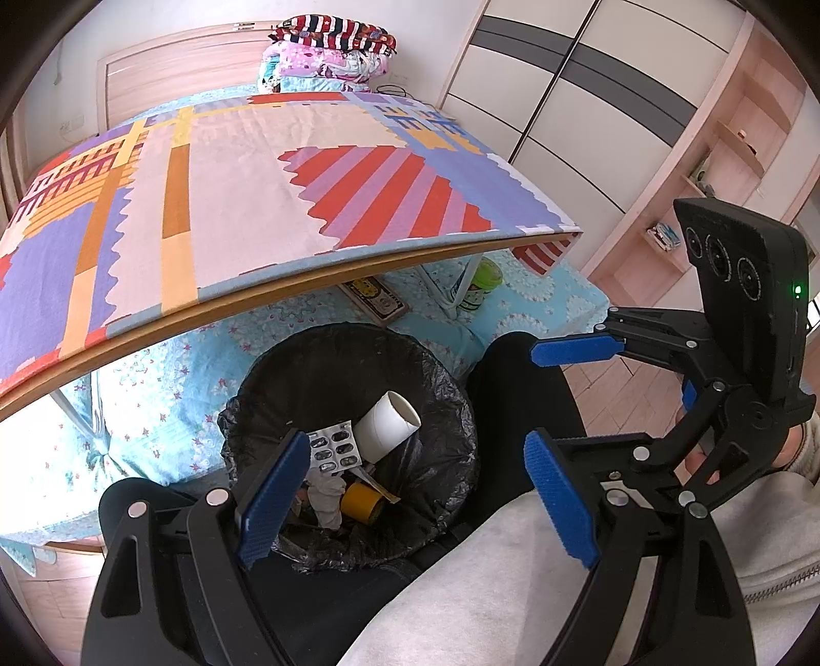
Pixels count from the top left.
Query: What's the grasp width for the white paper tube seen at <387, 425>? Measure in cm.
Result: around 5.5 cm
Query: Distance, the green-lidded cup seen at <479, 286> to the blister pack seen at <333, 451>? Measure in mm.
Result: around 377 mm
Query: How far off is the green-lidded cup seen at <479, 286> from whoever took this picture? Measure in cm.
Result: around 56.0 cm
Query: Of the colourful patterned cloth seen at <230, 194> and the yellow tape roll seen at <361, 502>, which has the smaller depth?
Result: the colourful patterned cloth
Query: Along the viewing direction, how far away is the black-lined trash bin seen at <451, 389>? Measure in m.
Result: around 0.319 m
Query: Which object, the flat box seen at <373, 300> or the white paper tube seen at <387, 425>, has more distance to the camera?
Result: the flat box
